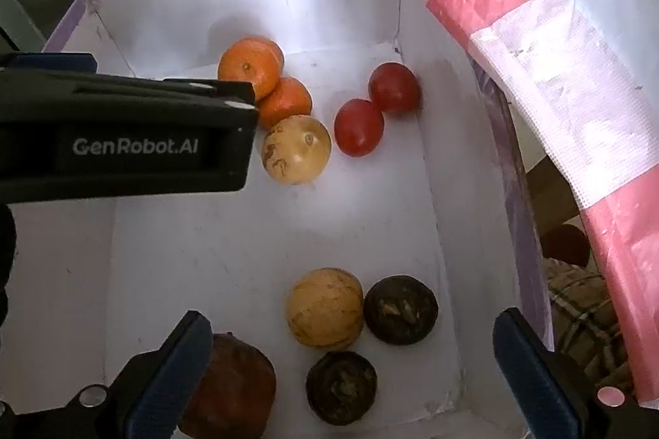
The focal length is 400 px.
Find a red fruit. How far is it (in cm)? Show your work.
Pixel: (357, 122)
Endpoints: (359, 98), (359, 156)
Span in the image = 156 - 98 = 58 px
Real span ≈ 3.9 cm
Depth = focal length · real span / span in the image = 400 · 3.9 / 58 = 26.9 cm
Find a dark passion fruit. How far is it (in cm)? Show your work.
Pixel: (400, 310)
Endpoints: (363, 310), (437, 310)
Span in the image = 437 - 363 = 74 px
Real span ≈ 4.1 cm
Depth = focal length · real span / span in the image = 400 · 4.1 / 74 = 22.2 cm
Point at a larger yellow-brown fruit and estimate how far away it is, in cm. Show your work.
Pixel: (325, 301)
Endpoints: (325, 268), (325, 349)
Span in the image = 349 - 268 = 81 px
Real span ≈ 4.5 cm
Depth = focal length · real span / span in the image = 400 · 4.5 / 81 = 22.2 cm
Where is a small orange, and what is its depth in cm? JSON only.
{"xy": [254, 59], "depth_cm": 23.5}
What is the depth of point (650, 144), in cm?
7.3
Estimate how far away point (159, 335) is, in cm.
22.6
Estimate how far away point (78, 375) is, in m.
0.195
